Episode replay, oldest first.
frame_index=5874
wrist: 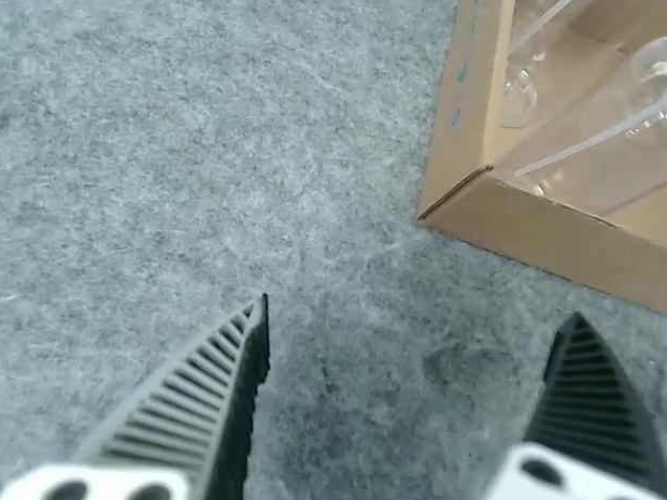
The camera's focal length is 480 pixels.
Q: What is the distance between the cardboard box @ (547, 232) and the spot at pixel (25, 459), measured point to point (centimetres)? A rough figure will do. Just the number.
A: 18
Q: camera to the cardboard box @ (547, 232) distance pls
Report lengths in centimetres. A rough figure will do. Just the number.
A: 17
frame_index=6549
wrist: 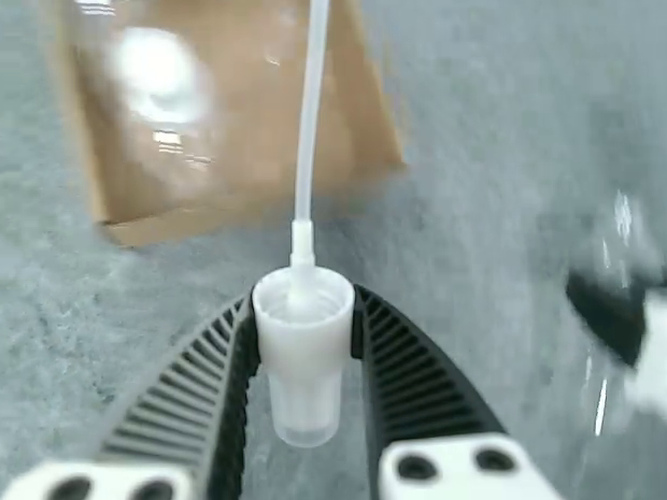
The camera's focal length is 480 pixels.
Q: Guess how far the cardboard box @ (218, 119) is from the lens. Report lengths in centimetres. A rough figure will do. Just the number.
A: 27
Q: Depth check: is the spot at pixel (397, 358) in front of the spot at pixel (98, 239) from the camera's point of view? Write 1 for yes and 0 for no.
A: 1
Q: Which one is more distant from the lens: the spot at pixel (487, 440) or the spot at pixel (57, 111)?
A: spot at pixel (57, 111)
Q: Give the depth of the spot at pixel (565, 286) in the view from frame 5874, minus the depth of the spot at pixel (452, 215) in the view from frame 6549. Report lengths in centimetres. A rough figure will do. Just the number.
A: -9
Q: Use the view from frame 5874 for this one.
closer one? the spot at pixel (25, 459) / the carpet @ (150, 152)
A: spot at pixel (25, 459)
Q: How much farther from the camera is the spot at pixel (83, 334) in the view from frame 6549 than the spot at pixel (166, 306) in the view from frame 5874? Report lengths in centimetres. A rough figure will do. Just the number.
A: 8
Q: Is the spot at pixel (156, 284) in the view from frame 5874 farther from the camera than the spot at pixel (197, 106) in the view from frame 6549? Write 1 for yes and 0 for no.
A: 0
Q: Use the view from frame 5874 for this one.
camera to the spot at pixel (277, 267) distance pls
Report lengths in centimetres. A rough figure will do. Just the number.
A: 17
